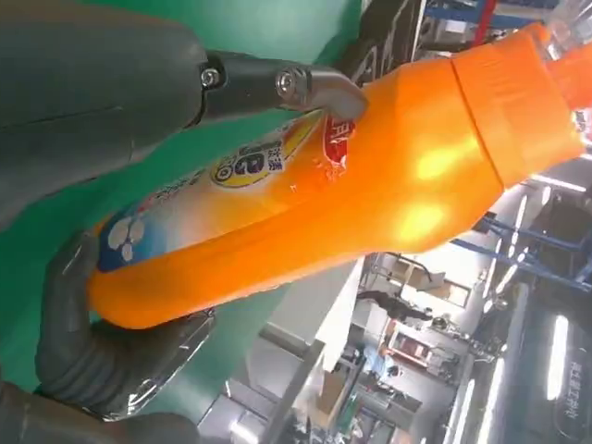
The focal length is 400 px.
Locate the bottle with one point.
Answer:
(395, 176)

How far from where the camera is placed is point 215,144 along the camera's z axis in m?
0.48

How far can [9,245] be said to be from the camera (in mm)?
272

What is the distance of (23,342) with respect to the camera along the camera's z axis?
1.032 ft

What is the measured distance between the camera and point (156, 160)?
38.8cm

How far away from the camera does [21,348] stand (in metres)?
0.32

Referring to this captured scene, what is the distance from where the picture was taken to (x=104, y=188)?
338 mm

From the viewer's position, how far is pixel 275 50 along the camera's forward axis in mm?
523
